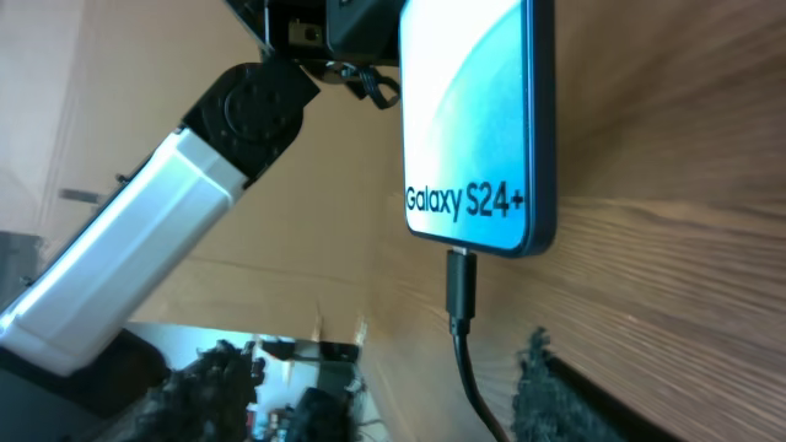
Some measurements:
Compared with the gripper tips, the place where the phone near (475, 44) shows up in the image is higher.
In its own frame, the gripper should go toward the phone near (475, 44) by 2 centimeters to the right and 7 centimeters up.
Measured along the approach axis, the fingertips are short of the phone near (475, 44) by 5 centimeters.
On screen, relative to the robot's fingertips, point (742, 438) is lower.
